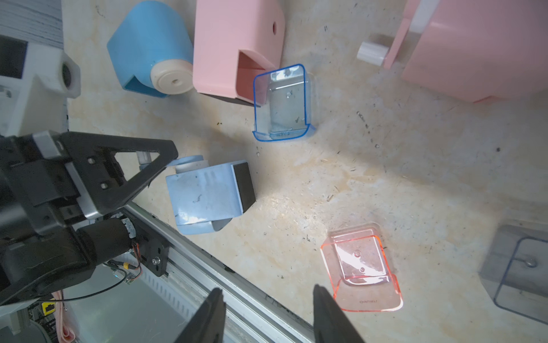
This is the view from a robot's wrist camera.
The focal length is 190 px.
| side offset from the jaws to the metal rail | left by 4.7 cm |
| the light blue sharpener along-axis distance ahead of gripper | 10.6 cm |
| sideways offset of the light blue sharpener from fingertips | left by 6.8 cm |
